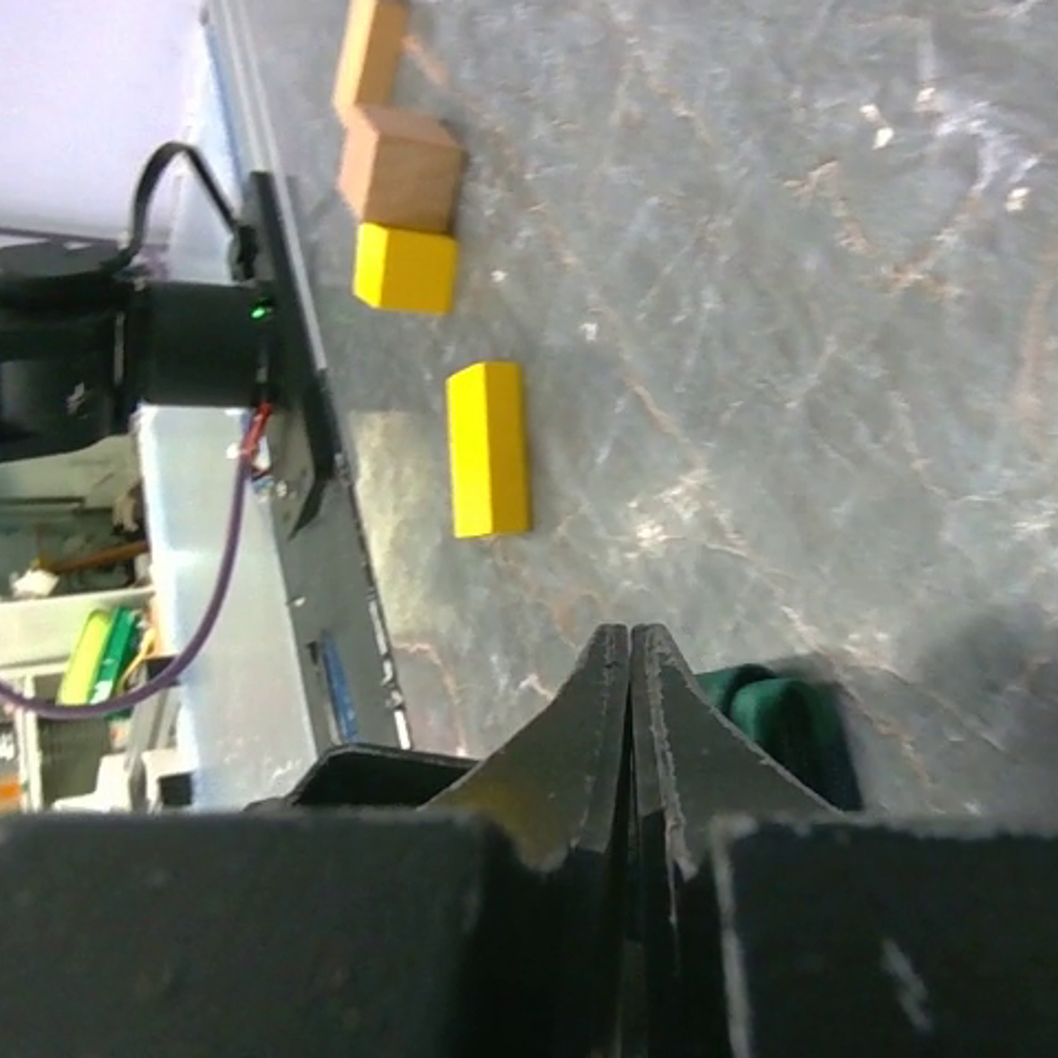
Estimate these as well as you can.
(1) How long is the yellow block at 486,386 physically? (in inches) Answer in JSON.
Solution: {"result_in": 2.0}
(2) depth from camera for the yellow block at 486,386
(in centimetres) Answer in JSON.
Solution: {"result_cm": 27.6}
